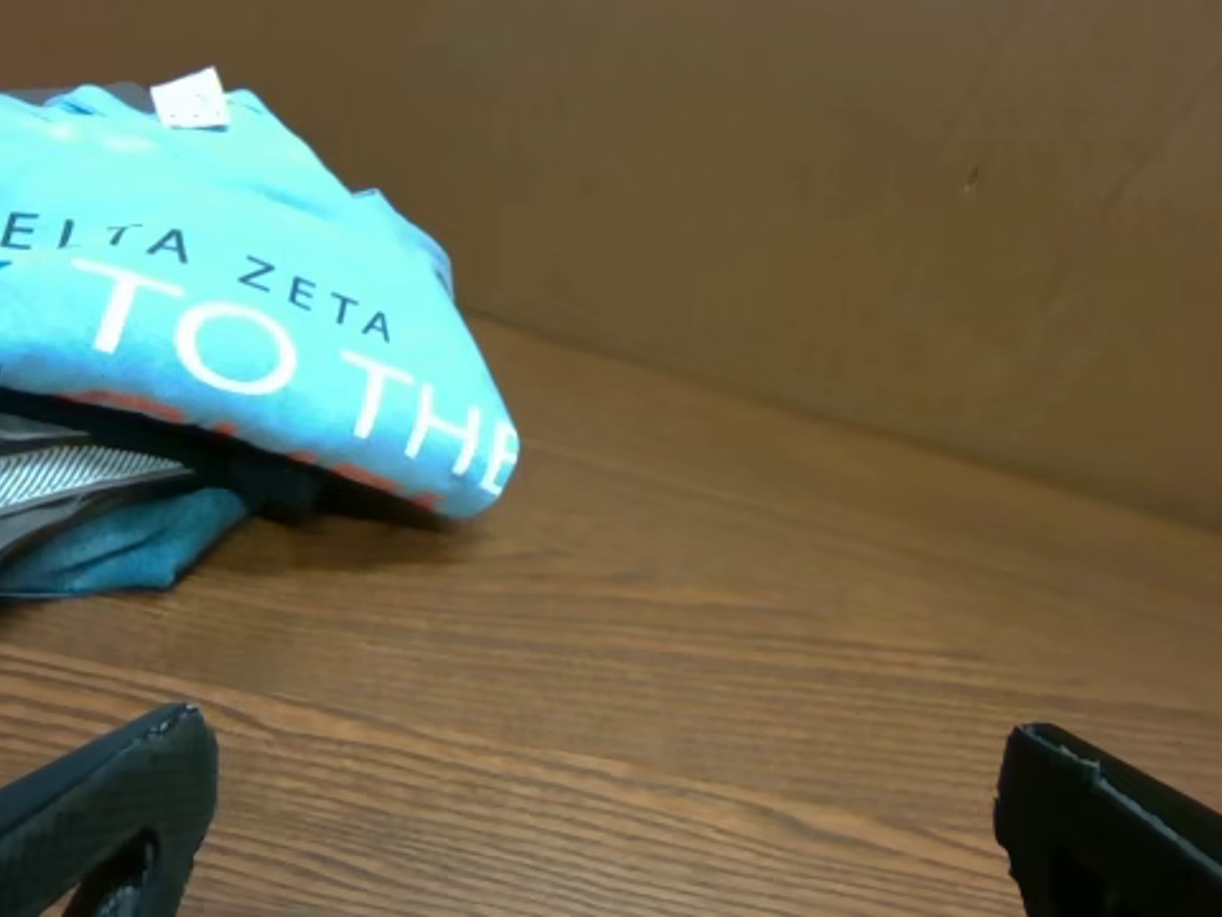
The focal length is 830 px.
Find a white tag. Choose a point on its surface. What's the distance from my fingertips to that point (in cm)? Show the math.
Where the fingertips would meet: at (605, 753), depth ≈ 9.5 cm
White tag: at (189, 100), depth ≈ 33.9 cm
Ahead = object depth - fingertip depth = 33.9 - 9.5 = 24.4 cm
Right of the fingertips ≈ -17.4 cm
Down from the fingertips ≈ -18.2 cm
Straight-line distance = √(ahead² + right² + down²) = √(24.4² + (-17.4)² + (-18.2)²) = 35.1 cm
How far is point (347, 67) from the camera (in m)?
0.514
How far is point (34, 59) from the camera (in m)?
0.511
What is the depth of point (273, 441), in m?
0.289
